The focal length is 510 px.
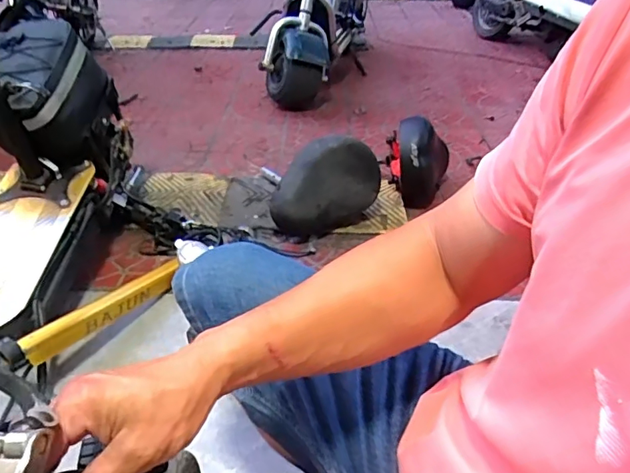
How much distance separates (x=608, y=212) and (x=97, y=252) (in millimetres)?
1183

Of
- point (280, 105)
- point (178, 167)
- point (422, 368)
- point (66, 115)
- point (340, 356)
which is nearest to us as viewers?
point (340, 356)

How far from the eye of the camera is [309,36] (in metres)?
1.945

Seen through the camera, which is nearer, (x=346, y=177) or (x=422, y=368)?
(x=422, y=368)

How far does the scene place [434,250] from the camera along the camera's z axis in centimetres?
42.7

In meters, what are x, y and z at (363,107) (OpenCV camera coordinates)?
(0.198, -0.522, 2.059)

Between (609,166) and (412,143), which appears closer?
(609,166)

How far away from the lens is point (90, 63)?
43.25 inches

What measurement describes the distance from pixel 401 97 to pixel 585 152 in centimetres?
202.5

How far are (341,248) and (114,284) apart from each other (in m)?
0.533

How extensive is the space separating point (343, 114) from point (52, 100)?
1.220 meters

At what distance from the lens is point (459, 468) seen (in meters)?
0.337

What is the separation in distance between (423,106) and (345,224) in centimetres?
104.5

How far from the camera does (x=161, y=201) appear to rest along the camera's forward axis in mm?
1364

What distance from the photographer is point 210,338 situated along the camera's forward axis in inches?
15.13

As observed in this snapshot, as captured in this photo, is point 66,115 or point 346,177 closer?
point 66,115

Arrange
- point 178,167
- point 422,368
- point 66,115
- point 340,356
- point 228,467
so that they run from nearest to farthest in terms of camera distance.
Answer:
point 340,356 < point 422,368 < point 228,467 < point 66,115 < point 178,167

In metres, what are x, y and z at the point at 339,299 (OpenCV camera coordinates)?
(0.020, 0.051, 0.415)

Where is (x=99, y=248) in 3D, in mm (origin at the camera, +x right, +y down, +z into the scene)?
(-522, 30, 1232)

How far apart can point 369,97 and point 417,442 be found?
1911 mm

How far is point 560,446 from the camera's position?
0.870ft

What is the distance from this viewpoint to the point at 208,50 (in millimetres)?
2616

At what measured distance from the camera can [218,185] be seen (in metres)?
1.466
